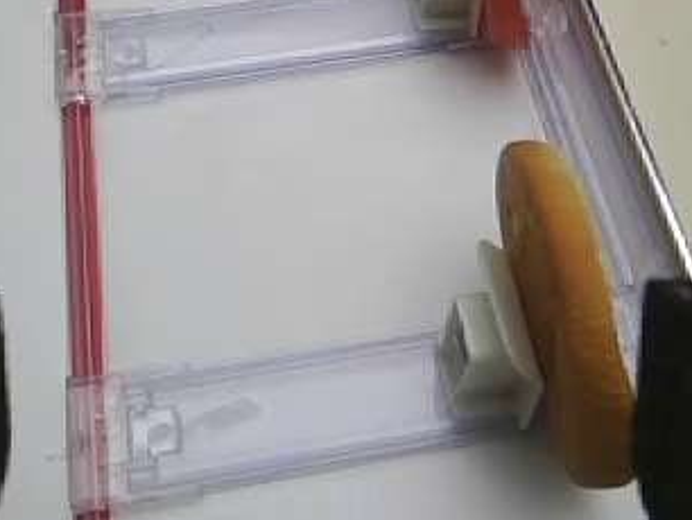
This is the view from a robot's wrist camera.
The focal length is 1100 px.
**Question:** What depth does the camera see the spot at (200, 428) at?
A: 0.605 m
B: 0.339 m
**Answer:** B: 0.339 m

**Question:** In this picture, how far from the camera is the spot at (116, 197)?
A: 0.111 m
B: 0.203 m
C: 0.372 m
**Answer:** C: 0.372 m

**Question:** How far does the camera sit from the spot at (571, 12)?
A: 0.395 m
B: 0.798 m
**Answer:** A: 0.395 m

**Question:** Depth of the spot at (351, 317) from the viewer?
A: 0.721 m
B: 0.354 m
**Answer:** B: 0.354 m

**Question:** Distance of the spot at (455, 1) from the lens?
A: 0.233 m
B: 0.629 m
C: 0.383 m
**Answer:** C: 0.383 m

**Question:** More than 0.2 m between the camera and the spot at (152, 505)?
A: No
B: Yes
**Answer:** B: Yes

